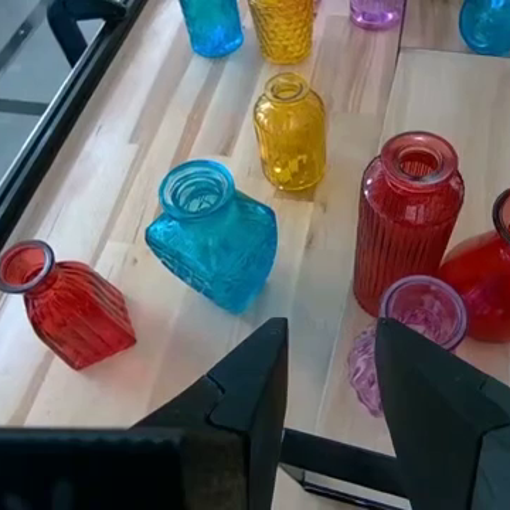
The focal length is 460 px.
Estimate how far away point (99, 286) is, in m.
0.333
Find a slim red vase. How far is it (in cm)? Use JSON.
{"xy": [77, 312], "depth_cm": 30.8}
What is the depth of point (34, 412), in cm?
34.0
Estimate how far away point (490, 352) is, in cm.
29.6
